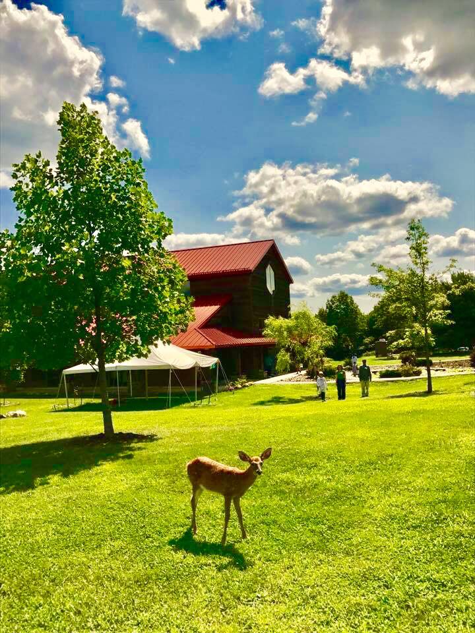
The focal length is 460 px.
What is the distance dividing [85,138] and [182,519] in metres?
12.1

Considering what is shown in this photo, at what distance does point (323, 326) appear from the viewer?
32.0m

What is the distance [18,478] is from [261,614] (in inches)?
323

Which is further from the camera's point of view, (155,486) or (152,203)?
(152,203)

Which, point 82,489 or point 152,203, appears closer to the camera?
point 82,489

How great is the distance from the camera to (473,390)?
20.4 meters

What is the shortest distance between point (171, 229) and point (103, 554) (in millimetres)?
10316

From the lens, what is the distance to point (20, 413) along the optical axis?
2467 centimetres

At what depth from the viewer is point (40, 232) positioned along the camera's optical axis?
13.7 m

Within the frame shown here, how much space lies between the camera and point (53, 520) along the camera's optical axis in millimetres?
8852

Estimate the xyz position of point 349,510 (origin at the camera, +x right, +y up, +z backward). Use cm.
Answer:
(200, -347, -818)

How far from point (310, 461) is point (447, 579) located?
13.5 feet

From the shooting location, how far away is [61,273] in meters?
13.7

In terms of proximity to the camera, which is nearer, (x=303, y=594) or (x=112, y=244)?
(x=303, y=594)

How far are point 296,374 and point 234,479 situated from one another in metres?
34.2

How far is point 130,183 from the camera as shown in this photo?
1480cm

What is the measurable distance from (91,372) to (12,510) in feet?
78.4

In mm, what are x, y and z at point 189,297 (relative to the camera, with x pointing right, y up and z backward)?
(-1762, 693, -16891)

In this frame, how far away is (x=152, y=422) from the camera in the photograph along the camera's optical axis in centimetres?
1869

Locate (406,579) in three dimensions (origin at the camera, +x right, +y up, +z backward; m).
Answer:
(2.37, -3.71, -6.45)

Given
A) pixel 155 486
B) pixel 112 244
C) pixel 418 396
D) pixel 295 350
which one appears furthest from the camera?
pixel 295 350

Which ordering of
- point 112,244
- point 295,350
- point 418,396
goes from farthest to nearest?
point 295,350
point 418,396
point 112,244

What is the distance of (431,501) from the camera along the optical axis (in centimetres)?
827
